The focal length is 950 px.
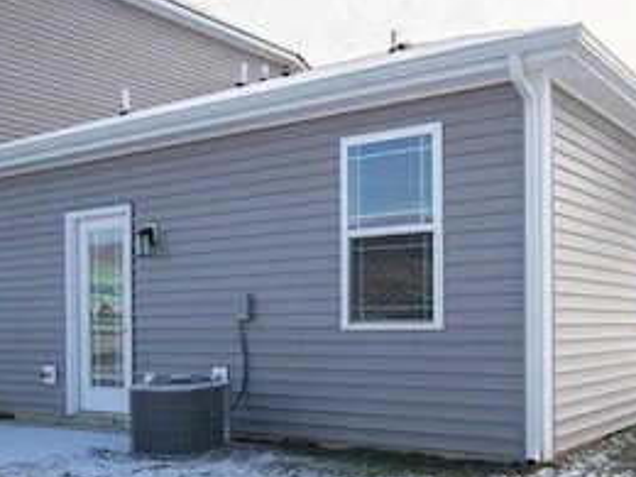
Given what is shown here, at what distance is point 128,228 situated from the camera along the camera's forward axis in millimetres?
9031

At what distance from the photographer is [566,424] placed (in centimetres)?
722

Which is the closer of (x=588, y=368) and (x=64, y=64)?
(x=588, y=368)

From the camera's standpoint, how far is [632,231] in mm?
9077

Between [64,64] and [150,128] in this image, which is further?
[64,64]

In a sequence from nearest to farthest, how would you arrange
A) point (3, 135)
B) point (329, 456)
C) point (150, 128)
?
point (329, 456) → point (150, 128) → point (3, 135)

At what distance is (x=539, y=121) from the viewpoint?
22.1ft

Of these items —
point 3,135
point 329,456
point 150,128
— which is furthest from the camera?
point 3,135

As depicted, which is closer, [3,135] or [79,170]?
[79,170]

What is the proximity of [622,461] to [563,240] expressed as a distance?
5.26ft

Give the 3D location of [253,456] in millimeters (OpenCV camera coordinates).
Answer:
(-504, 1647, 7247)

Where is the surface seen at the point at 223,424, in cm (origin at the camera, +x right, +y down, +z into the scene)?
(-76, 149, 761)

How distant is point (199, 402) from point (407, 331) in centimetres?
170

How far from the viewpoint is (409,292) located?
7.26 meters

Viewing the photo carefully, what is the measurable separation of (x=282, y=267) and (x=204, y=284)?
911 millimetres

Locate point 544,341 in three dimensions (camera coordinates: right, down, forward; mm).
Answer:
(1507, 694, 6744)

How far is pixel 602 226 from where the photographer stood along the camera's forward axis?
821cm

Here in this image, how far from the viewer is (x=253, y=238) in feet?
26.5

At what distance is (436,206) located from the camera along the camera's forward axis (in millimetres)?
7124

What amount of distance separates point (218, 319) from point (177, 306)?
520mm

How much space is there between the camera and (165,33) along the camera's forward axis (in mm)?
16362

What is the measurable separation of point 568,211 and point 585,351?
1.12 m

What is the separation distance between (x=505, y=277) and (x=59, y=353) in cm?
492
